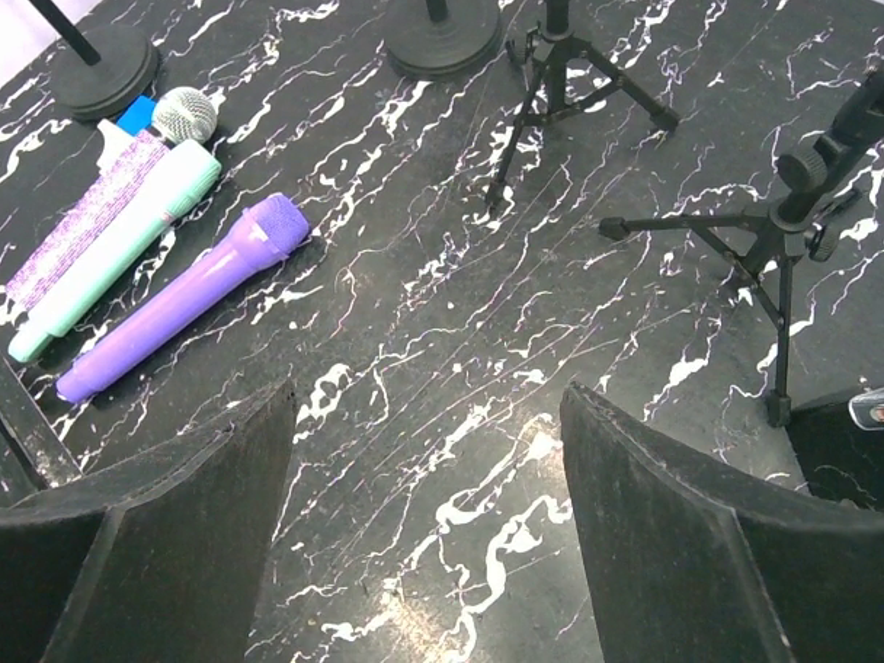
**Question:** Does the small knob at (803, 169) appear to the left of the jaws? Reply YES or NO.
**Answer:** NO

**Question:** left or right: which way does the small knob go to reach the microphone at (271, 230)?
**Answer:** left

**Question:** With respect to the microphone, where is the small knob in depth from the camera: farther or closer?
**Answer:** closer

